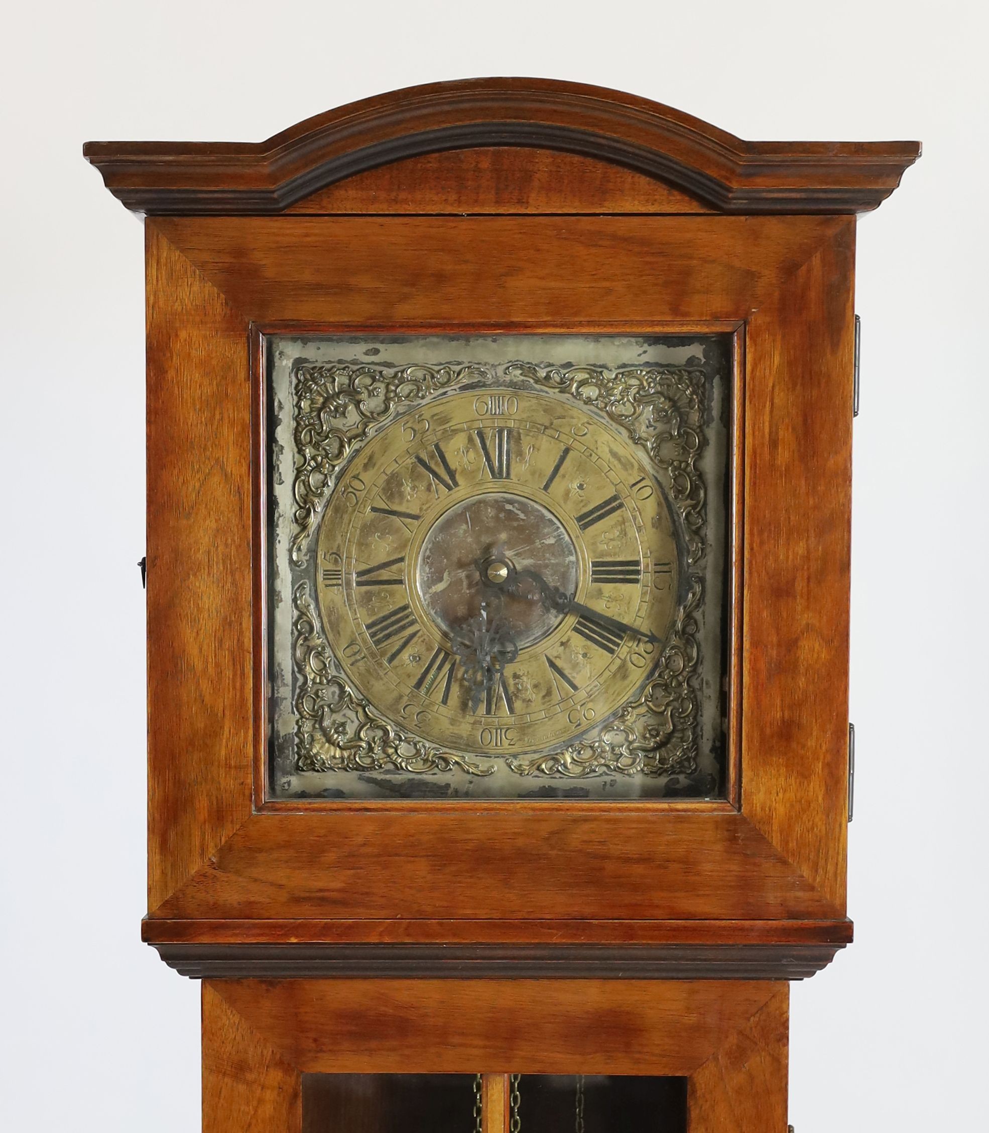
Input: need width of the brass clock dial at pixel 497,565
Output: approximately 0.266 m
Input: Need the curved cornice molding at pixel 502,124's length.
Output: approximately 0.449 m
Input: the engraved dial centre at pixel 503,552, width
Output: approximately 0.091 m
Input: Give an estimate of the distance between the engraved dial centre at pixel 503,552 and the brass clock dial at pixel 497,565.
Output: approximately 0.009 m
